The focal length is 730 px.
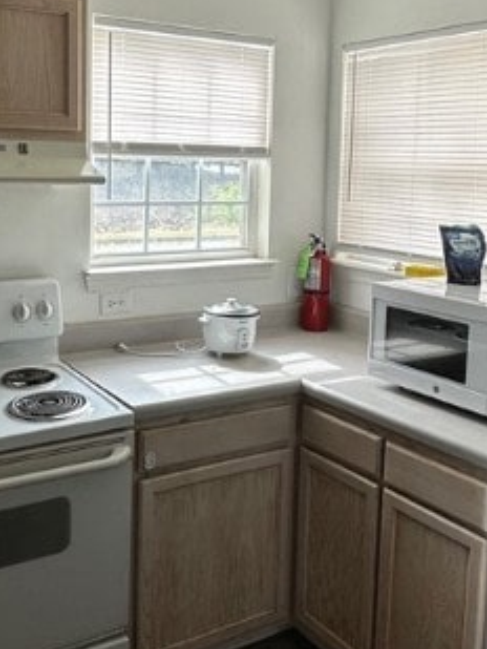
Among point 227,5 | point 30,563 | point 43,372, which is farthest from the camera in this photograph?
point 227,5

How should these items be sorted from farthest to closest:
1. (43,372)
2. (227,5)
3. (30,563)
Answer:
(227,5) → (43,372) → (30,563)

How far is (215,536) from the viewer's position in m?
2.36

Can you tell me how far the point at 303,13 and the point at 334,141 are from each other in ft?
1.84

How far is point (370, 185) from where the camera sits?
10.0 ft

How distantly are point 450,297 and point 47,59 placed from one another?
138cm

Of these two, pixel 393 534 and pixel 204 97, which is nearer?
pixel 393 534

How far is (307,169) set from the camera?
3180 mm

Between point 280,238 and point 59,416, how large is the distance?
147cm

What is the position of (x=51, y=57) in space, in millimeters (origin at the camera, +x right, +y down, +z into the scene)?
(-585, -814, 2105)

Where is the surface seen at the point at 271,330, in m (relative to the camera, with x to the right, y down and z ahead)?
(0.11, 0.01, 3.14)

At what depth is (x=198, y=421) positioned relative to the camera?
2246 millimetres

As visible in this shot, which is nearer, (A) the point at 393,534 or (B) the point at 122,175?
(A) the point at 393,534

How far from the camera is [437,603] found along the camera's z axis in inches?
82.0

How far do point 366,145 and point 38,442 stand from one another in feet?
6.11

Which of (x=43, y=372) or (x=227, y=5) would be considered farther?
(x=227, y=5)

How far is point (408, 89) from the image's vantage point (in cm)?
284

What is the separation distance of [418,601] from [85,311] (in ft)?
4.66

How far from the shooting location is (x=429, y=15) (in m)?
2.67

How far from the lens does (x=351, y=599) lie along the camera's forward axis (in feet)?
7.77

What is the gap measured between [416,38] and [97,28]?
121 cm

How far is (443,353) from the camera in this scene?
221 centimetres

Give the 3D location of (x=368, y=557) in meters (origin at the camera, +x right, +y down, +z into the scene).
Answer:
(0.36, 0.66, 2.28)
